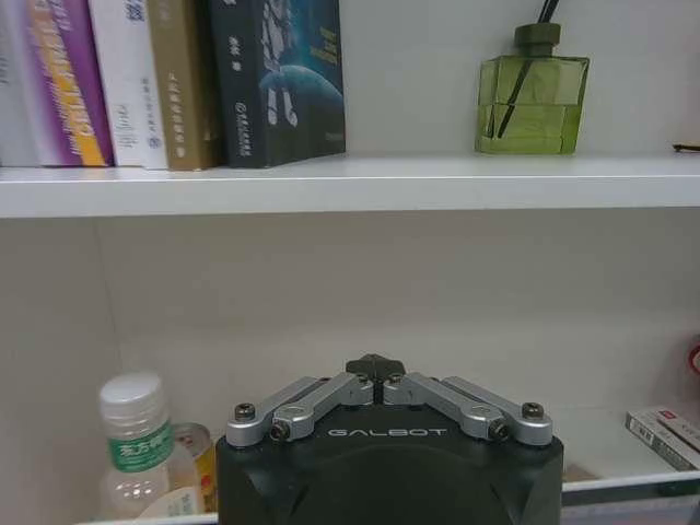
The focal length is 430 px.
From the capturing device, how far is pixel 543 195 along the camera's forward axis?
0.754ft

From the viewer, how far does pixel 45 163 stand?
0.863 ft

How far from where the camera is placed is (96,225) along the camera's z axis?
440 mm

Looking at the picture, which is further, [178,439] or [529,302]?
[529,302]

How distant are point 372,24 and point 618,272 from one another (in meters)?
0.407

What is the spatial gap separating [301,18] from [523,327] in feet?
1.383

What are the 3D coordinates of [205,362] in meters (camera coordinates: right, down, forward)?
(-0.172, 0.110, 0.503)

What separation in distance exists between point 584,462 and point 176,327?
0.493 m

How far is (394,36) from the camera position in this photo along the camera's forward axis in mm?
413

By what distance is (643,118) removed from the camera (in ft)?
1.536

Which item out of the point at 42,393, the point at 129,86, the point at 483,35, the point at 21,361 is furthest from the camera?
the point at 483,35

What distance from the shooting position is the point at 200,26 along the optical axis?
0.775ft

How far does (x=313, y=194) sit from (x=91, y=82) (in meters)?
0.156

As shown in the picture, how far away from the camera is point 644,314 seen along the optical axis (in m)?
0.548

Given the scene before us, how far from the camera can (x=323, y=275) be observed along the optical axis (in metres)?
0.486

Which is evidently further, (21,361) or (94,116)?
(21,361)

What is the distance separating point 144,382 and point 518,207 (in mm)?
263

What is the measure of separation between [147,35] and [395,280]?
342 mm

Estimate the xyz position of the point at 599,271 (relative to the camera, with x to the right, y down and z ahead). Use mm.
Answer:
(302, 4, 522)

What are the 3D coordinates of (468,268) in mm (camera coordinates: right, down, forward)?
(136, 0, 503)

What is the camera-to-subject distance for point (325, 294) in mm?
494

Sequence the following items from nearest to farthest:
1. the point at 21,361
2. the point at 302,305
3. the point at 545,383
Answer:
1. the point at 21,361
2. the point at 302,305
3. the point at 545,383

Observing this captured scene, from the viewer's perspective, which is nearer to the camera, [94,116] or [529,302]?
[94,116]
